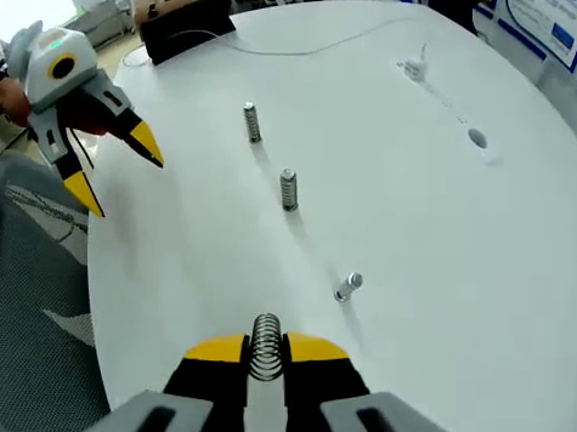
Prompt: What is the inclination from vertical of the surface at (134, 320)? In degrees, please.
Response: 90 deg

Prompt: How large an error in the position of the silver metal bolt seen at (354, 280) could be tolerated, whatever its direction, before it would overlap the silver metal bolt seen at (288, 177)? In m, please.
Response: 0.094 meters

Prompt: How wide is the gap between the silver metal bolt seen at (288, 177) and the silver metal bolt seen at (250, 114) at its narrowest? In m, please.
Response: 0.097 meters

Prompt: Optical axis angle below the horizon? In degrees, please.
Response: 63 deg

